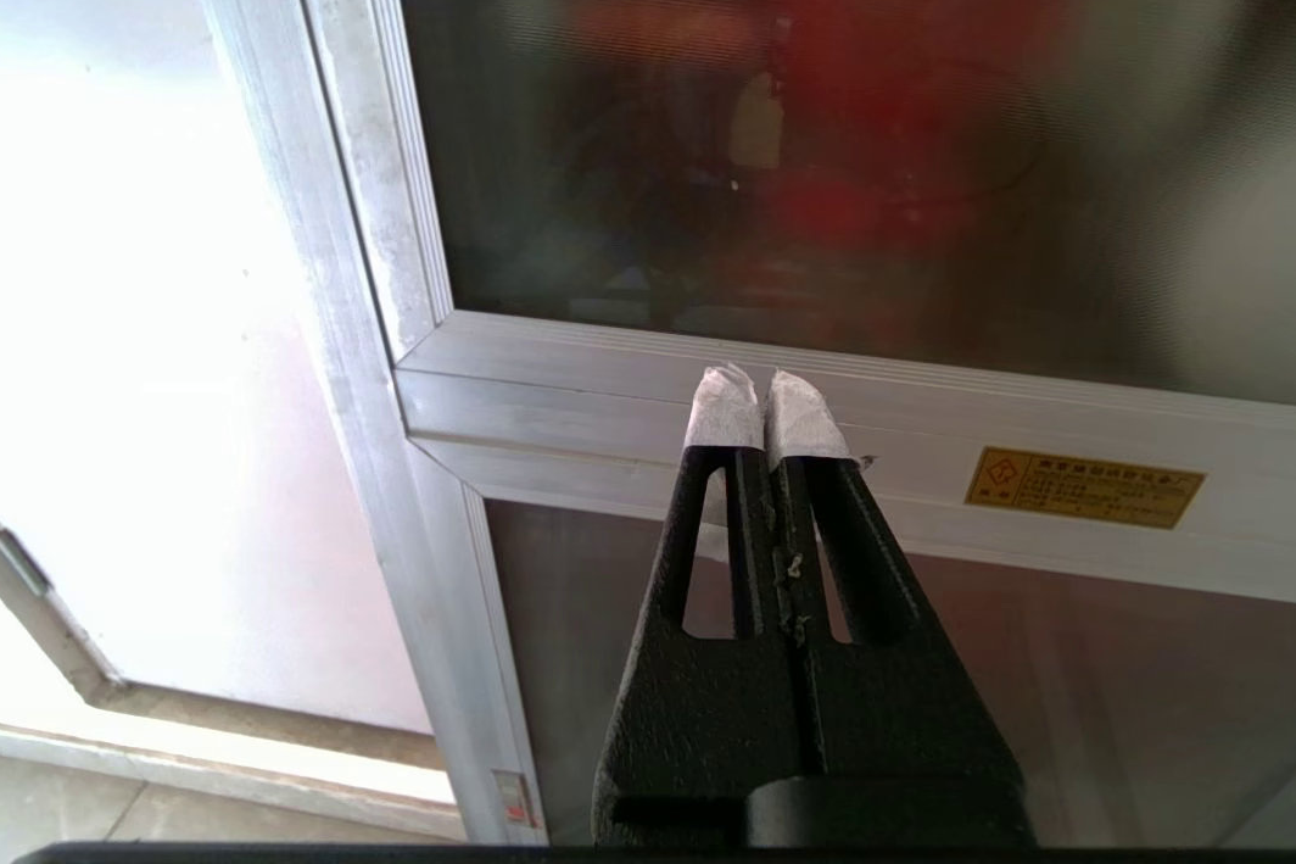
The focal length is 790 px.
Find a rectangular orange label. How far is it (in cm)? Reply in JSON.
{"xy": [1084, 488], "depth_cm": 34.9}
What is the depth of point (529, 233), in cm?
30.8
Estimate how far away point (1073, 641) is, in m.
0.41
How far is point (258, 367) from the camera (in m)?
0.66
